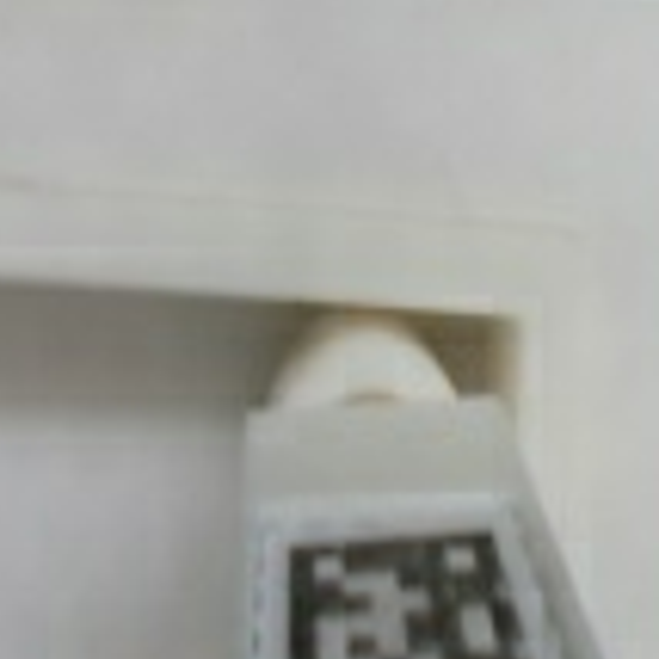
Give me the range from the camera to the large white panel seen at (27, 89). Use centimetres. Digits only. 12.2
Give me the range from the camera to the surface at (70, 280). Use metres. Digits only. 0.124
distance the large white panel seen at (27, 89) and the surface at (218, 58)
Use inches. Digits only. 0.9
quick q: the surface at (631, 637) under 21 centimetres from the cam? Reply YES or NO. YES
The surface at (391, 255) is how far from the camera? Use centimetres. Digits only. 12.5
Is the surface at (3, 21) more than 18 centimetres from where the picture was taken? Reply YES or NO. NO
